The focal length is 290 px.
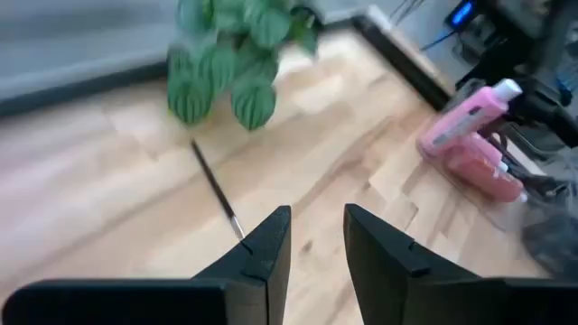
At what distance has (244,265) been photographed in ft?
0.21

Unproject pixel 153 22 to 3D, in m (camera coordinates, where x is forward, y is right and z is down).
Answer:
(0.406, -0.194, -0.201)

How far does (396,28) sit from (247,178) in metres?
0.64

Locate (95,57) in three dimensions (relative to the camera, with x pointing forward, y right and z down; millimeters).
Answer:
(337, -229, -126)

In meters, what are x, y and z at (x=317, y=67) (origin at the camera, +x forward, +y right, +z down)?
(0.528, 0.047, -0.177)

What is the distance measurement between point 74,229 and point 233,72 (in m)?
0.21

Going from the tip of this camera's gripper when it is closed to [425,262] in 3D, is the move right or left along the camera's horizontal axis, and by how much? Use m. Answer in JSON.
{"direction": "right", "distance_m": 0.019}

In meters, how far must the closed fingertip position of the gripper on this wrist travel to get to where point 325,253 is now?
0.25

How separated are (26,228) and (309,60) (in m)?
0.45

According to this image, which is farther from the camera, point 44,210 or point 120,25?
point 120,25

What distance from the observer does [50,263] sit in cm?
22.9

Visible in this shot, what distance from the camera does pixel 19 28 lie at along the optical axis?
1.046 feet

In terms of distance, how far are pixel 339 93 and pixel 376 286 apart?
0.47 m

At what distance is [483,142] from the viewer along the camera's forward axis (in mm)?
532

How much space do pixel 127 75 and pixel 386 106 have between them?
1.414 feet

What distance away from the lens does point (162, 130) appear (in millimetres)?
332

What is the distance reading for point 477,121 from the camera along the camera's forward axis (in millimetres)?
456

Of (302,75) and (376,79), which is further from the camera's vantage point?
(376,79)

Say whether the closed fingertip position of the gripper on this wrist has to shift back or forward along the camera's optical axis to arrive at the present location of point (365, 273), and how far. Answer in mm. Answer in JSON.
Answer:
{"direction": "back", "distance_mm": 28}

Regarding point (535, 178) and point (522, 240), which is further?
point (535, 178)

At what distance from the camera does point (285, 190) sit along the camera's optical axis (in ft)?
1.19

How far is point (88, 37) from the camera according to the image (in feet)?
1.14

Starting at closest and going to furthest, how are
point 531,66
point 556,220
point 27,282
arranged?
point 27,282 → point 556,220 → point 531,66

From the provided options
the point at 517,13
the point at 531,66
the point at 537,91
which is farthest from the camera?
the point at 517,13

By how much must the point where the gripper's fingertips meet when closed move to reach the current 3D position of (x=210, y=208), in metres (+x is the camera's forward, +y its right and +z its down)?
(0.200, -0.095, 0.027)

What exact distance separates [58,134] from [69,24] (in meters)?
0.16

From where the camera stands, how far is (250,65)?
336mm
